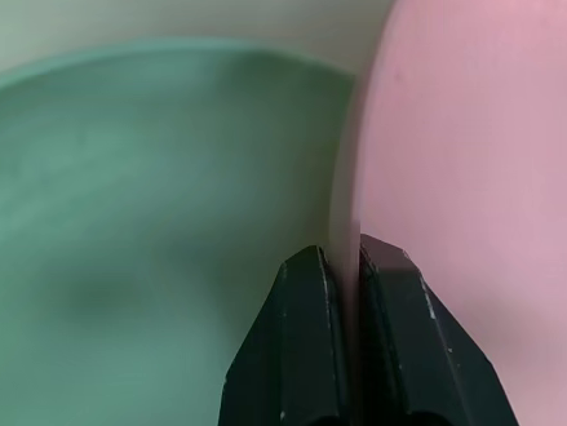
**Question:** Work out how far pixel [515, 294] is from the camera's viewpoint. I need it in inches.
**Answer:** About 4.9 inches.

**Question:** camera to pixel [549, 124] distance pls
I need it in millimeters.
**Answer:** Pixel [549, 124] sits about 142 millimeters away.

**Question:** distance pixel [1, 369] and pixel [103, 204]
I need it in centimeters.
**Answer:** My estimate is 4.2 centimeters.

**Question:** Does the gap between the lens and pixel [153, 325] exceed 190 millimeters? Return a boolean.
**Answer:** false

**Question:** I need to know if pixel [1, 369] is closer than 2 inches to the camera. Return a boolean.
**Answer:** false

